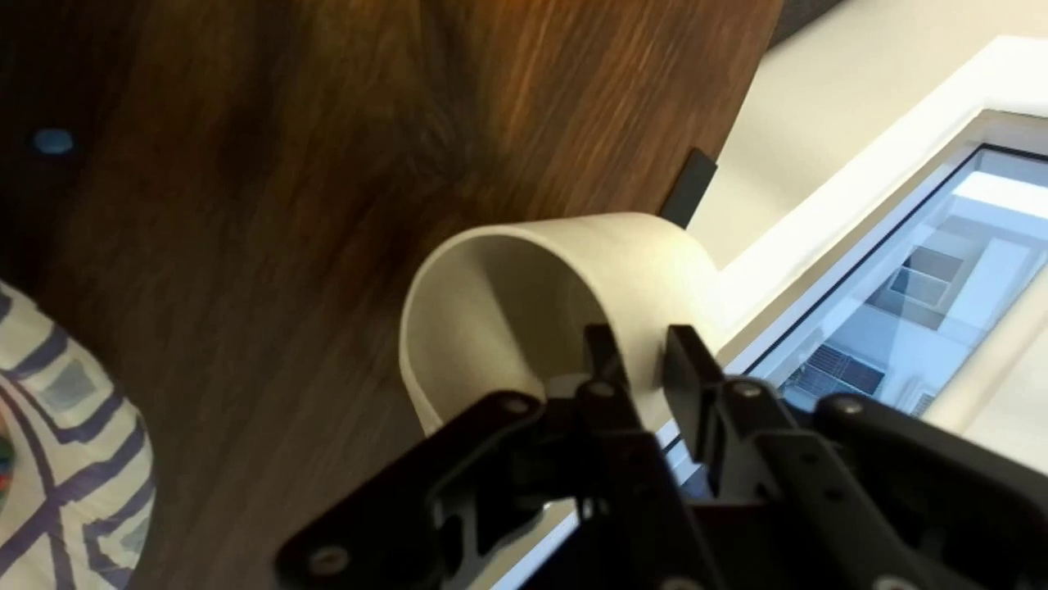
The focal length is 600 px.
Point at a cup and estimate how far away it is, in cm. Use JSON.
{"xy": [496, 322], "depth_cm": 22.4}
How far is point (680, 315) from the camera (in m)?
0.179
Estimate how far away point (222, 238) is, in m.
0.172
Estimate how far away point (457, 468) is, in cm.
10.0
